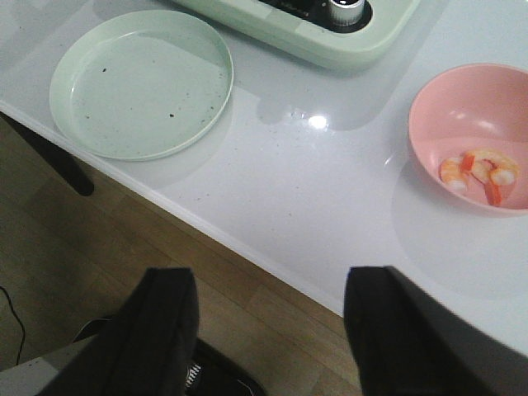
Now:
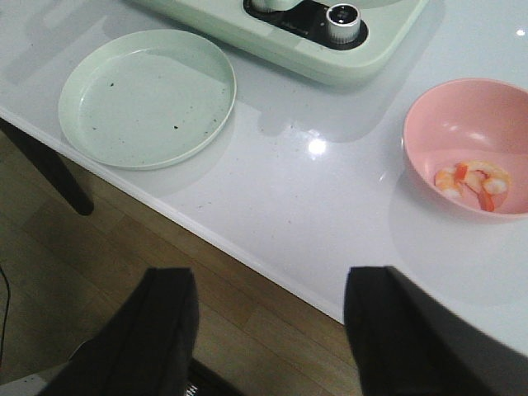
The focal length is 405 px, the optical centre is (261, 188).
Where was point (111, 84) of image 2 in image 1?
[104, 70]
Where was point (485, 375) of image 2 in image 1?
on the gripper
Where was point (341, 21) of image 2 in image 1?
[343, 2]
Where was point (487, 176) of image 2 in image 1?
[495, 167]
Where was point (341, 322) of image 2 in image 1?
[342, 316]
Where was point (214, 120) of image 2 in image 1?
[212, 108]
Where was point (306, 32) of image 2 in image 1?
[306, 13]
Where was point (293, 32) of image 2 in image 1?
[293, 14]
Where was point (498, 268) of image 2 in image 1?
[503, 261]
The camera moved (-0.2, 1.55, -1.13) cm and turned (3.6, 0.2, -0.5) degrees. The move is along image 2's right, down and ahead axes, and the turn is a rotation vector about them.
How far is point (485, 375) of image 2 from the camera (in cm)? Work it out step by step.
In image 1: it moves with the camera, so can't triangulate
Depth ≈ 6.7 cm
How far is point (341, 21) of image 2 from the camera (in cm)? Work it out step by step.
In image 1: (343, 2)
Lens distortion: small
Corrected for the turn = (343, 2) rotated by (-3.6, -0.2, 0.5) degrees = (341, 33)
Shift in y = 33 - 21 = 12 px
Pixels from centre = 33 - 188 = -155 px
Depth = (focal length * move down - pixels from centre * move ahead) / shift = (405 * 1.55 - (-155) * (-1.13)) / 12 = (627.75 - 175.15) / 12 = 452.6 / 12 = 37.7 cm
